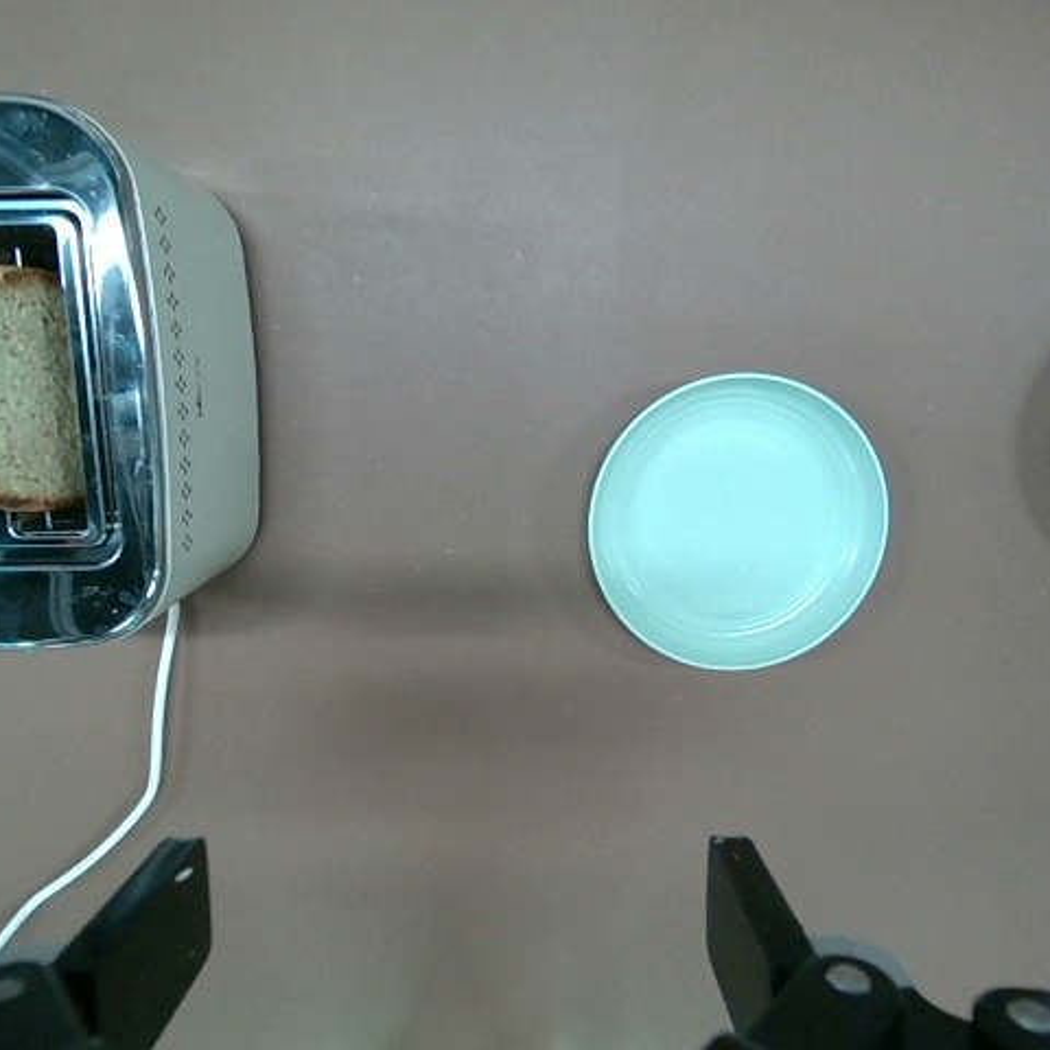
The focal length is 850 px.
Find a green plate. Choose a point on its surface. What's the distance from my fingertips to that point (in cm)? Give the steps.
Where the fingertips would meet: at (461, 855), depth ≈ 16.4 cm
Green plate: at (738, 504), depth ≈ 57.1 cm
Forward = object depth − fingertip depth = 57.1 − 16.4 = 40.7 cm
Right of the fingertips ≈ 16.1 cm
Down from the fingertips ≈ -8.3 cm
Total distance = √(forward² + right² + down²) = √(40.7² + 16.1² + (-8.3)²) = 44.5 cm
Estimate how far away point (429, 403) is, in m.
0.564
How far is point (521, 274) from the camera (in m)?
0.550
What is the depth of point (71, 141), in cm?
36.2
